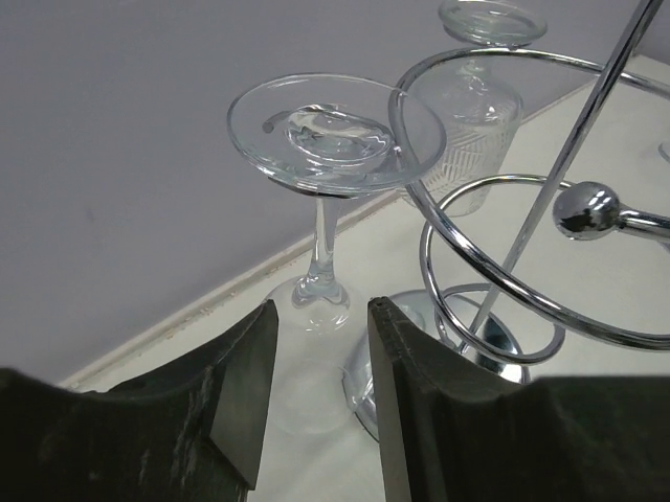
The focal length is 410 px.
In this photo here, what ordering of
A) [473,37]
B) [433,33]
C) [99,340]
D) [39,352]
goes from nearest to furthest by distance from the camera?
1. [473,37]
2. [39,352]
3. [99,340]
4. [433,33]

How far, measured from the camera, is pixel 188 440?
60 mm

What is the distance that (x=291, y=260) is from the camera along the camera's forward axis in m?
0.406

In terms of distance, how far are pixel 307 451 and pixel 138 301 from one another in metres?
0.177

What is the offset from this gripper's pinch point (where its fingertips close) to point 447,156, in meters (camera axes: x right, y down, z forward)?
(0.071, -0.078, 0.093)

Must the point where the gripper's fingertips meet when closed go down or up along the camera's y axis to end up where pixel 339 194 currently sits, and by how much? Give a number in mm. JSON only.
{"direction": "up", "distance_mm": 38}

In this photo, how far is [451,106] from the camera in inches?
9.06

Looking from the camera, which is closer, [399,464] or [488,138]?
[399,464]

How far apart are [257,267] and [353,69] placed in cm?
19.8

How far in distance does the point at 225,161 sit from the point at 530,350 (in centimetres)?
29.7

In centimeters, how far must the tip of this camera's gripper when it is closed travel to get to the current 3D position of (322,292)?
5.2

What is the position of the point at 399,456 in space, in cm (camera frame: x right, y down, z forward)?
(1.1, 3.5, 7.1)

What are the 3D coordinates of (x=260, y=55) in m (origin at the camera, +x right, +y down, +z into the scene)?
(-0.050, -0.129, 0.262)

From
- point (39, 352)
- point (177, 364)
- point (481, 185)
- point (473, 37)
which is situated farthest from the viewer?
point (39, 352)

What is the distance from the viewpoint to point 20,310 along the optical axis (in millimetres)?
263

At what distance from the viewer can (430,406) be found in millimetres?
47

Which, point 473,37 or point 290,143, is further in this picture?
point 473,37

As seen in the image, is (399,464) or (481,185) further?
(481,185)

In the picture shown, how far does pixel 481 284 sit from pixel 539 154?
10.41 inches

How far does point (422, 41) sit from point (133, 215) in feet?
0.919

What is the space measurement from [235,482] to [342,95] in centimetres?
12.9

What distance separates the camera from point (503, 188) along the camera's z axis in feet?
1.620

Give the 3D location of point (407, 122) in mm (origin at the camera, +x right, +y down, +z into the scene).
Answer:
(25, -47, 145)

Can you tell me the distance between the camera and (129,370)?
0.328 meters

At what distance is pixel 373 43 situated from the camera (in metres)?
0.321

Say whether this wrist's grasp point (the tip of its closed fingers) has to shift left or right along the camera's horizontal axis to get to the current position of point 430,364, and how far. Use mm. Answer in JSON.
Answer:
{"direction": "right", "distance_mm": 25}

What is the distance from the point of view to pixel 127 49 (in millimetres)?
210
